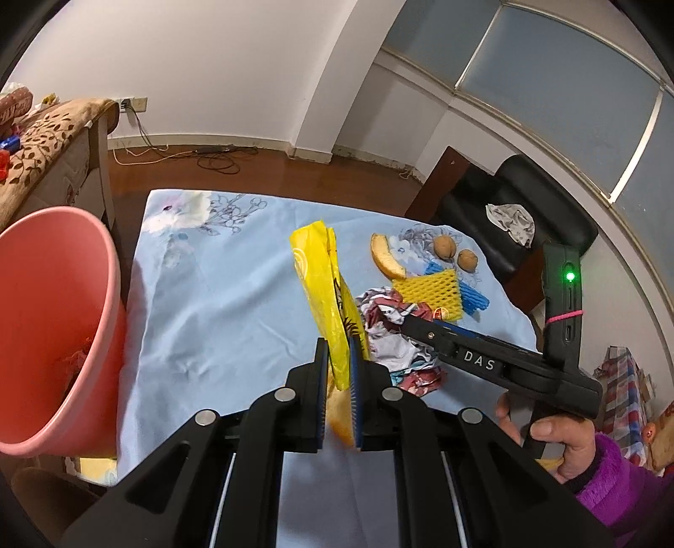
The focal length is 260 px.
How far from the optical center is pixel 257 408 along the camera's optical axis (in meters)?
0.070

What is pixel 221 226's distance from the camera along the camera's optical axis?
0.818 feet

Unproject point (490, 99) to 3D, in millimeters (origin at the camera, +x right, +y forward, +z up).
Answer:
(1242, 1462, 1454)

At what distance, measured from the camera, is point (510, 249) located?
1.030m

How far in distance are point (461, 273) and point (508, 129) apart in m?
1.855

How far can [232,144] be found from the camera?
4.611ft

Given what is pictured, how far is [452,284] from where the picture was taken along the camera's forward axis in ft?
0.915

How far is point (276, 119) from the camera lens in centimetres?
142.0

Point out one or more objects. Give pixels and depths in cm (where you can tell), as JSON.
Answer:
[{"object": "bright yellow plastic bag", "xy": [324, 291], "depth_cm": 12.6}, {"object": "salmon-pink plastic bucket", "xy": [54, 319]}, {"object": "table", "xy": [219, 304], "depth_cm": 19.4}]

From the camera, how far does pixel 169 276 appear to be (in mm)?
183

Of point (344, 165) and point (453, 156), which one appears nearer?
point (453, 156)

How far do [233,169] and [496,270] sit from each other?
4.687 ft

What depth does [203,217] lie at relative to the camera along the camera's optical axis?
0.805ft

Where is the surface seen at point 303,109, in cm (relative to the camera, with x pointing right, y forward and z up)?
(-21.9, 138.2, 106.0)

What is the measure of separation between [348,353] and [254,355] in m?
0.097

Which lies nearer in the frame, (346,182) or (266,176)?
(266,176)

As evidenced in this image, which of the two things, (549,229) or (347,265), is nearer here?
(347,265)

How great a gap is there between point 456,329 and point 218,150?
1627 mm
